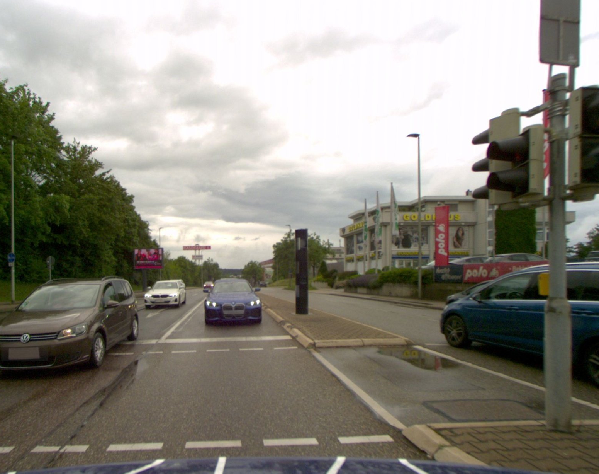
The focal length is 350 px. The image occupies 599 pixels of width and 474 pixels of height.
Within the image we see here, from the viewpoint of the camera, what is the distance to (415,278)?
80.4 feet

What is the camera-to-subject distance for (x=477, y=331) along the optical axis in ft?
23.5

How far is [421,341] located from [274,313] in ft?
20.0

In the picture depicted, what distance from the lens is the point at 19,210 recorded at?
19.4 metres

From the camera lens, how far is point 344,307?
19111mm

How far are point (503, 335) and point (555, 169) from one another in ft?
13.3

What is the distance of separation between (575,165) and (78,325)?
628 cm

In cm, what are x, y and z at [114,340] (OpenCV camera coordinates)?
(-377, 209, 643)

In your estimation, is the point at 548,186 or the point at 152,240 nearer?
the point at 548,186

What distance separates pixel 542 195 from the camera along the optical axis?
131 inches

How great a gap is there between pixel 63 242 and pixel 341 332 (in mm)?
32854

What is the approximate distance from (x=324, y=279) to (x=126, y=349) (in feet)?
182

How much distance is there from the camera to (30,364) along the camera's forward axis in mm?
4377

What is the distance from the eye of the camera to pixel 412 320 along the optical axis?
45.5 ft

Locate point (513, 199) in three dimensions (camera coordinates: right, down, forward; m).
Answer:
(1.67, -0.27, 3.36)

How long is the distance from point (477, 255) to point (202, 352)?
5569cm

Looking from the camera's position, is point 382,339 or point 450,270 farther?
point 450,270

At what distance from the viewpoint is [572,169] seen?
133 inches

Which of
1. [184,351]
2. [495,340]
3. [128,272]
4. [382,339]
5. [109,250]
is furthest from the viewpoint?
[128,272]

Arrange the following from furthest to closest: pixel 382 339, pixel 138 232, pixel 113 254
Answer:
pixel 138 232 > pixel 113 254 > pixel 382 339

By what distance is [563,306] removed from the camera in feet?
11.0

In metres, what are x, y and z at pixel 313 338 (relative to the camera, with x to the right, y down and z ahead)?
(0.30, 2.43, 8.43)

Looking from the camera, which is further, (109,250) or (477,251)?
(477,251)
